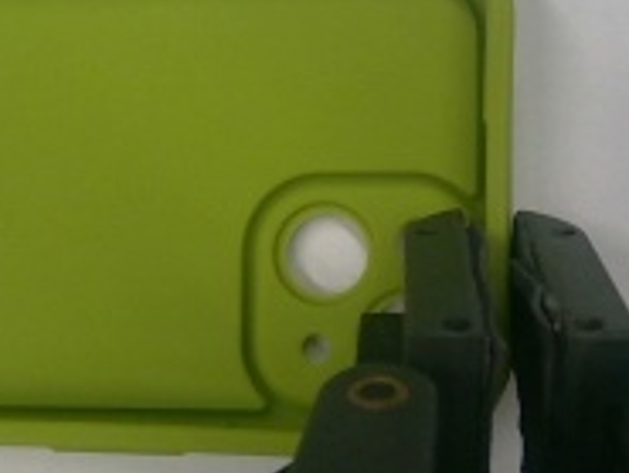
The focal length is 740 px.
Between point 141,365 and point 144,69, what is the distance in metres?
0.039

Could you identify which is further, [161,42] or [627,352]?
[161,42]

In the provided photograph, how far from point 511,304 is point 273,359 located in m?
0.033

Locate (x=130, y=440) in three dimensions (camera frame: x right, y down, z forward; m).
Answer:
(-0.023, 0.026, 0.100)

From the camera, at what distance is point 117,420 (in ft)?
0.334

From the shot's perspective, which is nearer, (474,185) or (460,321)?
(460,321)

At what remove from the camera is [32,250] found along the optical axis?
105 millimetres

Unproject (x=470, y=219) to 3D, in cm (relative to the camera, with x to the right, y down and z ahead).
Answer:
(2.1, -0.2, 9.5)

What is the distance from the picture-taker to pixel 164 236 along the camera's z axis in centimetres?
10.2

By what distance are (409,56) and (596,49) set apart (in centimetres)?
3.8

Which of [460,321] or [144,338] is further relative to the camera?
[144,338]

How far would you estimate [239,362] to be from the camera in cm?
10.0

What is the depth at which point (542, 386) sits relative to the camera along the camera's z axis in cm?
7.3

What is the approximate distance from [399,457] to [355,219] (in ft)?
0.143

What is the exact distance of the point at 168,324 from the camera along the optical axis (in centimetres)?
10.2

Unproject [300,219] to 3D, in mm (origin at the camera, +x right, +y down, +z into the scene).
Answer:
(-1, -2, 100)

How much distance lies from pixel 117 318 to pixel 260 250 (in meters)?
0.021

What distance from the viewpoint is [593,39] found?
11.3 cm

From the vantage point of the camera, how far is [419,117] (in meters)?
0.095

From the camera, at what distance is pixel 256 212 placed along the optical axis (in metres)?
0.100
